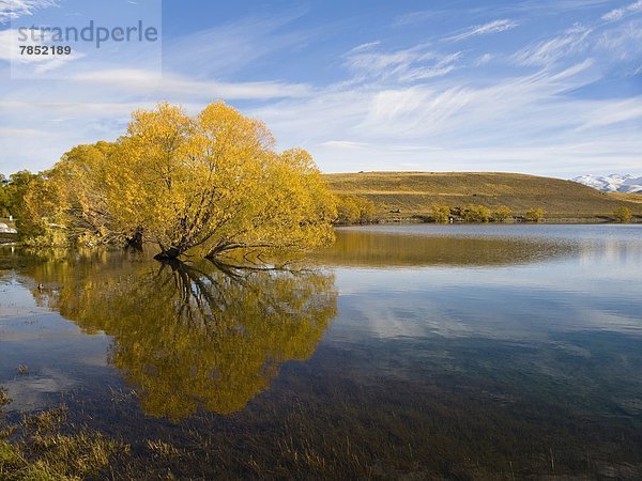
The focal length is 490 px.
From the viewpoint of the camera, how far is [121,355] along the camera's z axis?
52.7 feet

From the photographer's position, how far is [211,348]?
54.9 ft

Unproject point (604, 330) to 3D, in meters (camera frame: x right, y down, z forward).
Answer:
(11.08, 3.54, 19.33)

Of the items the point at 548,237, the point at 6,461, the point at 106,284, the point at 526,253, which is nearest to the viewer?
the point at 6,461

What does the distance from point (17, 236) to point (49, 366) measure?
58783 millimetres

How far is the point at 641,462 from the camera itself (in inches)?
373

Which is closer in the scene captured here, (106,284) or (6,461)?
(6,461)

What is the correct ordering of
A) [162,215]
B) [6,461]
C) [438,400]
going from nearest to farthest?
[6,461] → [438,400] → [162,215]

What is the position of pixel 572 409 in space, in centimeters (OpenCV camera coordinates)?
(609, 410, 1194)

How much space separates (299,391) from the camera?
42.6ft

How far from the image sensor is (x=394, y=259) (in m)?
45.9

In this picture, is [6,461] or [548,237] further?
[548,237]

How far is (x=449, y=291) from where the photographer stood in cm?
2845

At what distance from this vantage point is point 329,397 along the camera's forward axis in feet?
41.5

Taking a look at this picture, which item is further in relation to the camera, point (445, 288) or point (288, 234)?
point (288, 234)

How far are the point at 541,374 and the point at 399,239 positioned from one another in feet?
190

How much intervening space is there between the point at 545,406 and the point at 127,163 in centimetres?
3738

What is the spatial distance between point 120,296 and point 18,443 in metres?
16.3

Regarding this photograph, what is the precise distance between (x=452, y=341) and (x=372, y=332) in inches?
118

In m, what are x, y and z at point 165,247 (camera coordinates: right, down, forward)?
(-13.94, 0.62, 44.19)

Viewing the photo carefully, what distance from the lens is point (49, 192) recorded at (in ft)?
172

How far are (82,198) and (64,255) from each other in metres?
6.21

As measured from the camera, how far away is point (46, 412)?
1174 centimetres
